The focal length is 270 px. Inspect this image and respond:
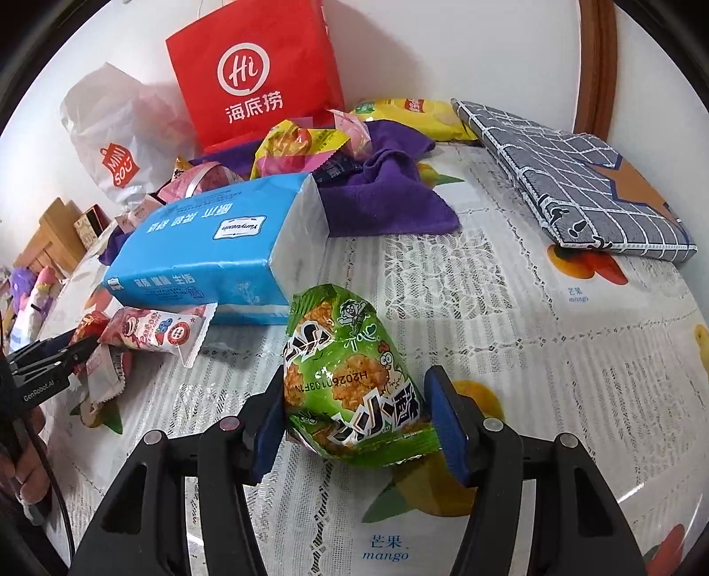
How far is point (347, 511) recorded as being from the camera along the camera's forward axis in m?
0.085

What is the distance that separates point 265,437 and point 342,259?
13.1 cm

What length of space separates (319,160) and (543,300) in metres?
0.210

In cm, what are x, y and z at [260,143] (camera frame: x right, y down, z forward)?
(-14.2, -22.5, 32.4)

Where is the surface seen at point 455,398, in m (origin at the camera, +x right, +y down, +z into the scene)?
(0.034, 0.034, 0.088)

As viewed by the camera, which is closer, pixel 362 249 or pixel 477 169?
pixel 362 249

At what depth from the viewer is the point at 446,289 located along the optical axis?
0.154m

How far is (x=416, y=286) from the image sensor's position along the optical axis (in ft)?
0.522

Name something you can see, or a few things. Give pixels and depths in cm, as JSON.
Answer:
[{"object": "green snack packet", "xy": [352, 381], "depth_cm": 9.0}]

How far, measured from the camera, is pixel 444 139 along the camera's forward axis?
31.1cm

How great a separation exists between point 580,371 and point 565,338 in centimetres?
2.1

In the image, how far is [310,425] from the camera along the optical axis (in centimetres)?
8.9

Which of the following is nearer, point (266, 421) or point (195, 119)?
point (266, 421)

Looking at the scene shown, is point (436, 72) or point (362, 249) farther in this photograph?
point (436, 72)

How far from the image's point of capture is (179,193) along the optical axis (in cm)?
22.3

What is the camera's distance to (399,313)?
0.148 m

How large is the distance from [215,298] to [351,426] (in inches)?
3.85

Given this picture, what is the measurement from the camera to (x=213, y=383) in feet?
0.438
